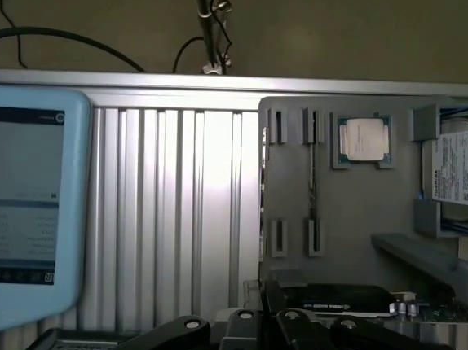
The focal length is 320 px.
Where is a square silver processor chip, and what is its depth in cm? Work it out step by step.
Position in the image: (364, 137)
Endpoints: (340, 139), (388, 139)
Size in pixels = 388 - 340 = 48 px
True size ≈ 4.9 cm
Distance = focal length × true size / size in pixels = 320 × 4.9 / 48 = 32.7 cm
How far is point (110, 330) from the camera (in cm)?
33.0
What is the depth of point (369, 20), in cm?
122.1
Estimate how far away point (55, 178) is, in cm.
29.9
